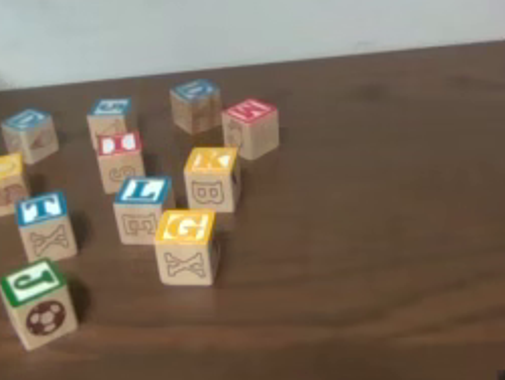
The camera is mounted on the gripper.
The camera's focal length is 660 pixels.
Operator: I'm wondering whether the block at column 35, row 288 is less wide than 7.3 centimetres.
Robot: yes
Operator: distance from camera to the block at column 35, row 288 in centimeters? Just the number.
Robot: 33.1
